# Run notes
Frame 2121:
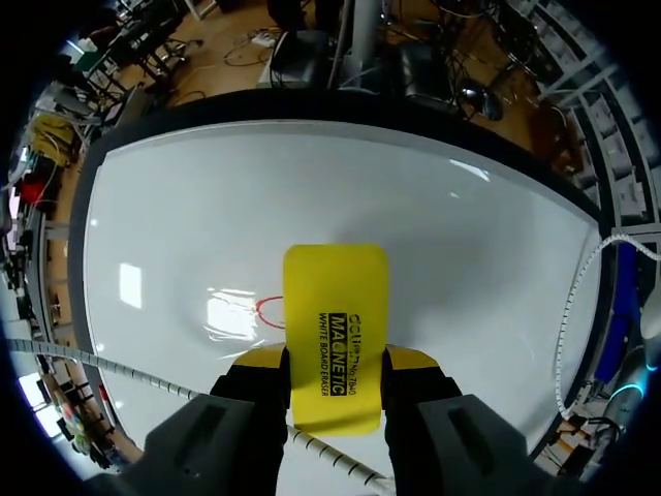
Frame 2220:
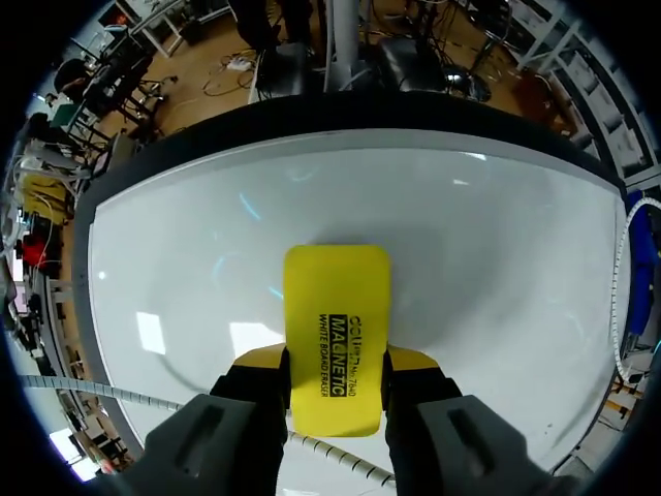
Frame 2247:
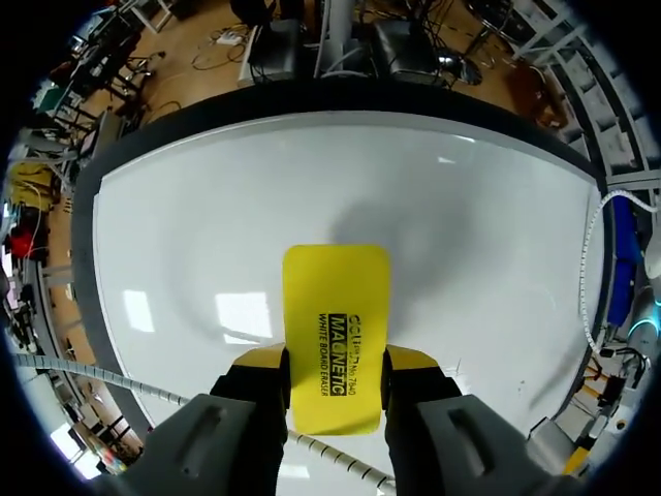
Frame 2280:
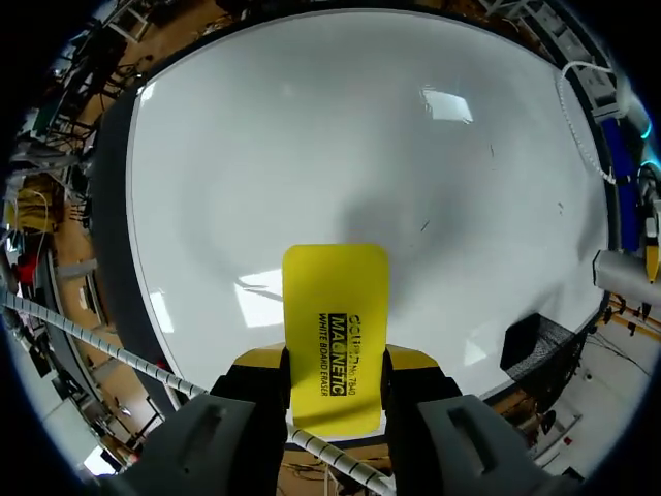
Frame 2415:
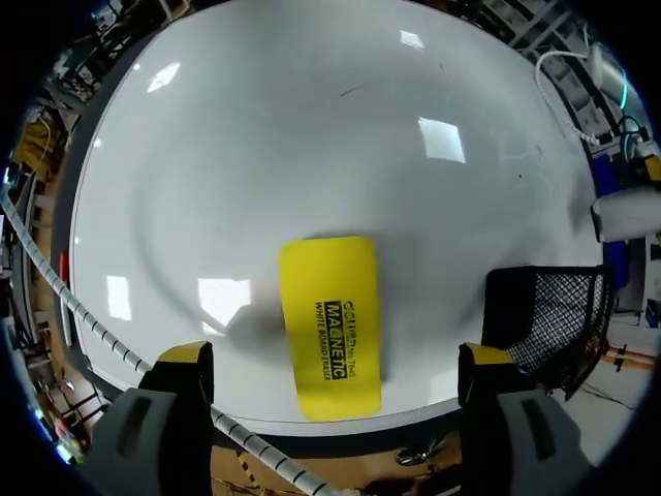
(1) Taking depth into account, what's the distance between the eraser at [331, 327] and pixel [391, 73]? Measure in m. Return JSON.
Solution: {"result_m": 0.211}
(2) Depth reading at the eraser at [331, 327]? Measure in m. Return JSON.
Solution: {"result_m": 0.106}
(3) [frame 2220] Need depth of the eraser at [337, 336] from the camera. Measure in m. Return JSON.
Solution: {"result_m": 0.087}
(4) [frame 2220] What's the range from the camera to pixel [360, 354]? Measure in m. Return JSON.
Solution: {"result_m": 0.087}
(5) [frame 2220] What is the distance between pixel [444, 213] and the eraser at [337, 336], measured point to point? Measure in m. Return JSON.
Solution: {"result_m": 0.096}
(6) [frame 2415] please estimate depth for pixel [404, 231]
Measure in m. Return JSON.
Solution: {"result_m": 0.138}
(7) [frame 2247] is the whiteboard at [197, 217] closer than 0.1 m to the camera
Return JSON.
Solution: {"result": false}
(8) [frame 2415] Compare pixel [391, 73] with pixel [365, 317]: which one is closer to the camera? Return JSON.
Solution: {"result": "pixel [365, 317]"}
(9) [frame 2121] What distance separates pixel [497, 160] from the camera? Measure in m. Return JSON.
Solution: {"result_m": 0.163}
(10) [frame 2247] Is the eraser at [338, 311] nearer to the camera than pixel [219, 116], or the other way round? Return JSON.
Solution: {"result": "eraser at [338, 311]"}
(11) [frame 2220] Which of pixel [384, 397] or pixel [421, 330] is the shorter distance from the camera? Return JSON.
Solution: {"result": "pixel [384, 397]"}
